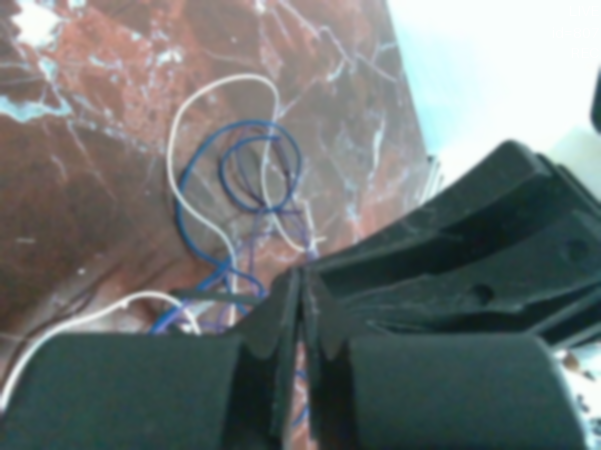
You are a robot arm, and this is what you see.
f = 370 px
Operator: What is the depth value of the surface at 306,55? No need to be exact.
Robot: Around 33 centimeters
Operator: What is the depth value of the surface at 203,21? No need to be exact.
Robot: Around 22 centimeters
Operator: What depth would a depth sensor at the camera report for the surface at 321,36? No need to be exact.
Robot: Around 35 centimeters
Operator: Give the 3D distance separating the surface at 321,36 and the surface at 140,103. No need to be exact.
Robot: Around 23 centimeters
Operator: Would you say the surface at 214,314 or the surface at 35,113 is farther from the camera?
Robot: The surface at 214,314
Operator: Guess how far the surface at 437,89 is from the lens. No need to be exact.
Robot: Around 63 centimeters
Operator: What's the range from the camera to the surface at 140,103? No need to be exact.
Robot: Around 18 centimeters
